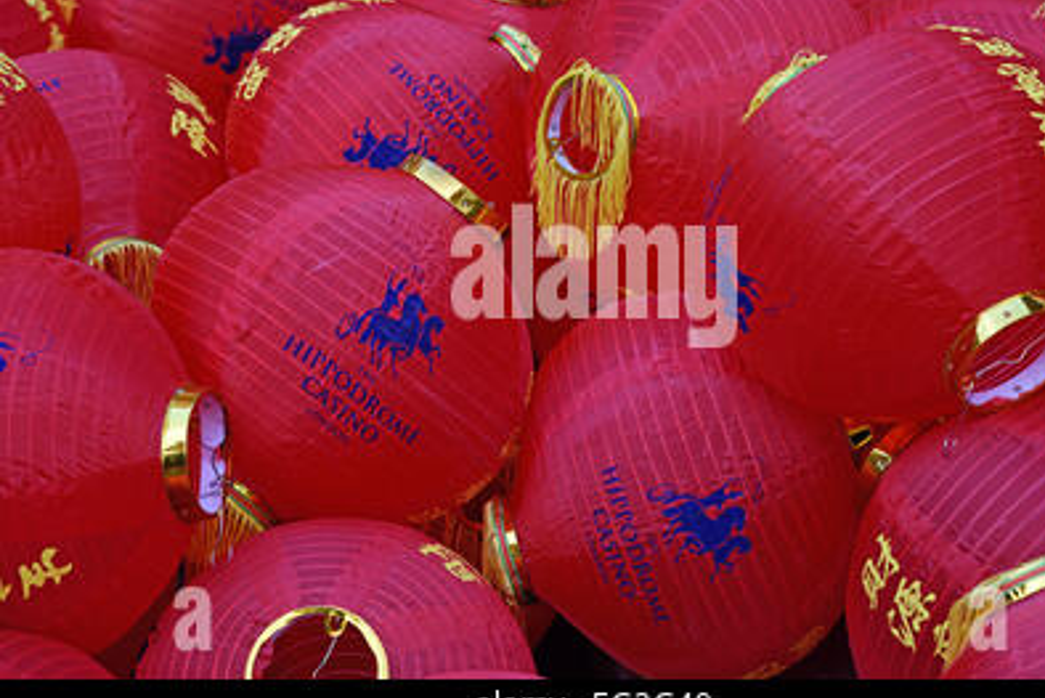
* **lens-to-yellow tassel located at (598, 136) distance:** 1.5 meters
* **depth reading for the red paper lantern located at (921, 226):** 1.4 meters
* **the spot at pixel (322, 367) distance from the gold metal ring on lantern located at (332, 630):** 0.2 meters
